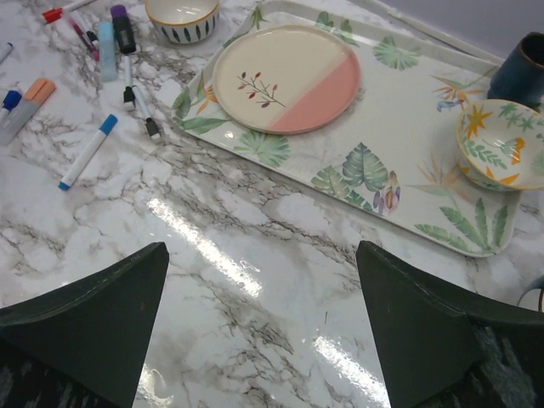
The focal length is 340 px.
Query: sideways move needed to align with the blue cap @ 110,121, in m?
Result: Left: 0.217 meters
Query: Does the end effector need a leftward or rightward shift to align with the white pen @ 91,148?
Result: Left
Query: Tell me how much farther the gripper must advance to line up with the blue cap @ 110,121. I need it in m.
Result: Around 0.305 meters
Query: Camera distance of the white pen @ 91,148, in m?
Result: Around 0.445 meters
